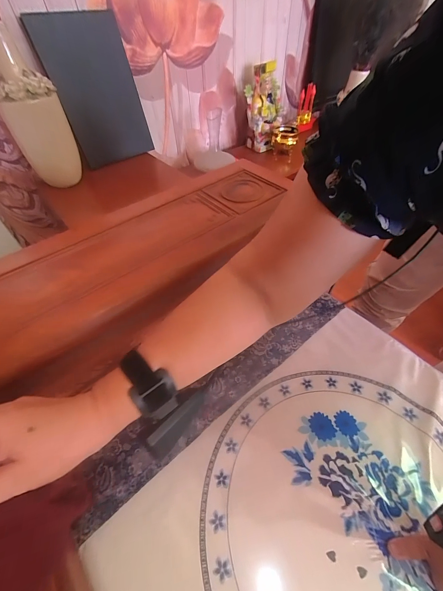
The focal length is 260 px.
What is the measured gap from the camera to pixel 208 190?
45.5 cm

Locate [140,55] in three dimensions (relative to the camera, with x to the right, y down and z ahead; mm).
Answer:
(-336, -995, 1060)

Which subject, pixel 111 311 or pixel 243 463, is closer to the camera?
pixel 111 311

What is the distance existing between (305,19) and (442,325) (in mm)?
1887

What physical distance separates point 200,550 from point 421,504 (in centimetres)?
31.7

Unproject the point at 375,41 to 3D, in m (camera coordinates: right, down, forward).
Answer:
(0.908, -1.499, 1.507)

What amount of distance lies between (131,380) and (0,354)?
156mm

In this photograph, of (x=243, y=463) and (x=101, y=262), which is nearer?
(x=101, y=262)

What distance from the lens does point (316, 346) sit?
521 millimetres

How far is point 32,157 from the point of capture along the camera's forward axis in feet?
2.833

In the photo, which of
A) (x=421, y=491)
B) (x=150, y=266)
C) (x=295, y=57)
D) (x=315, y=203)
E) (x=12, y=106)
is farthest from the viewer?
(x=295, y=57)

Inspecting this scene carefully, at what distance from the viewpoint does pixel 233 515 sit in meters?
0.361

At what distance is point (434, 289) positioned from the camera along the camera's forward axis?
1.908 ft

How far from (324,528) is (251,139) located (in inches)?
66.12

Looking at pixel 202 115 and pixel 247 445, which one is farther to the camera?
pixel 202 115

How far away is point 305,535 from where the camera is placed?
0.346 meters

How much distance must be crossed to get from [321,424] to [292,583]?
0.198 meters

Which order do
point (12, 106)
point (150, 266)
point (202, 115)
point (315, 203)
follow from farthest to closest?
point (202, 115) → point (12, 106) → point (150, 266) → point (315, 203)

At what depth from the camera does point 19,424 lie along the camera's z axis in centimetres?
17.9

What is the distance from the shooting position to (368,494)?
37.2 centimetres

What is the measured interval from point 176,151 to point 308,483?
4.986 ft

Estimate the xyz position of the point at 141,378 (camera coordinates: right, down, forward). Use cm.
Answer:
(-6.8, 7.0, 21.6)

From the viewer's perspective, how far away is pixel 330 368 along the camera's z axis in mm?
495
